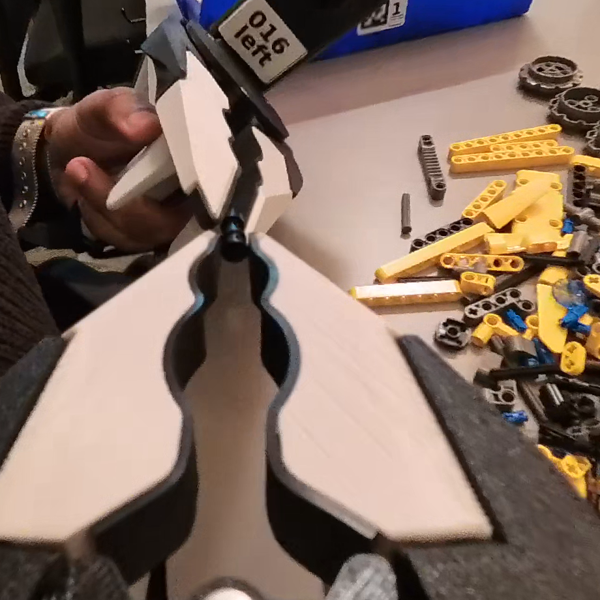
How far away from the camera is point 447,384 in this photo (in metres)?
0.090

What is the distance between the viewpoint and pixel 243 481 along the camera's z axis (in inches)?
8.56

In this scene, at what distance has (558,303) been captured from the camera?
26.3cm

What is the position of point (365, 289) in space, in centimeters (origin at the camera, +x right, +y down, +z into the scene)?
(3.1, -0.6, 27.1)

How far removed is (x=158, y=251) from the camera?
0.920 feet

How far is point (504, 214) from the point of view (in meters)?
0.299

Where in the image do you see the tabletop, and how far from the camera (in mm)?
[565,15], 465 mm

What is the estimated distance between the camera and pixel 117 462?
0.071m

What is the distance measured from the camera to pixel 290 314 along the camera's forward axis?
0.336 feet

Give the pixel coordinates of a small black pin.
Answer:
[232, 239]

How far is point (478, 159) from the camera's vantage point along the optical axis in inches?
13.19

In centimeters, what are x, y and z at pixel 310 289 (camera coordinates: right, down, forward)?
(0.1, -0.3, 11.1)
